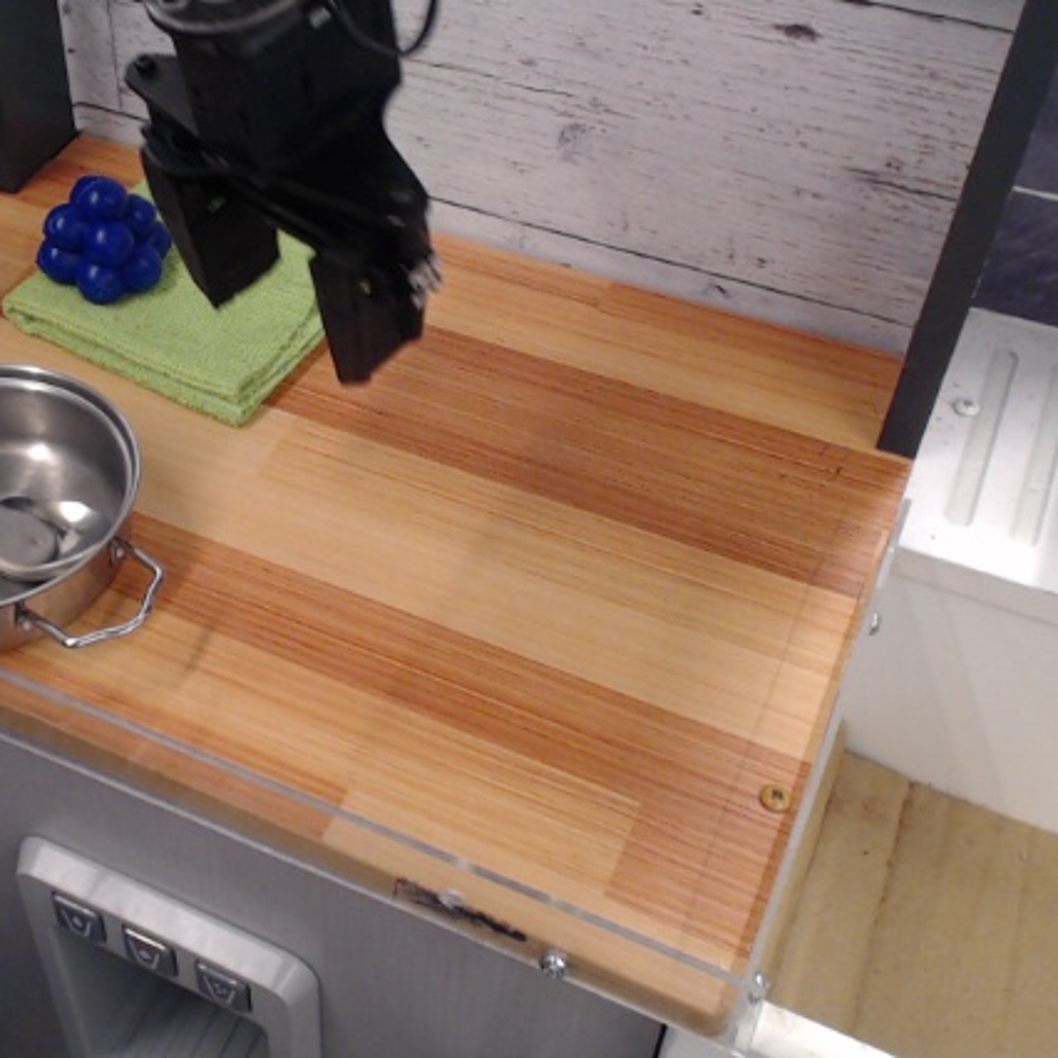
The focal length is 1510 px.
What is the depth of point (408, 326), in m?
0.397
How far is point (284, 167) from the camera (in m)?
0.357
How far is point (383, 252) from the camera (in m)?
0.358
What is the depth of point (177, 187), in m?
0.393
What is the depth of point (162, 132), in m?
0.396
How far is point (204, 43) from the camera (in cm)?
33.8
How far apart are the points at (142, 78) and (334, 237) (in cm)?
7.0
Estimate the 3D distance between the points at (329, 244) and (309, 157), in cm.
2.1
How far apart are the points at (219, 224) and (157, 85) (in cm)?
4.3
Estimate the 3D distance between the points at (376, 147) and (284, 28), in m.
0.037
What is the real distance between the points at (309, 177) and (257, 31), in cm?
4.1
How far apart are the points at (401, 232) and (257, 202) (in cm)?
5.3
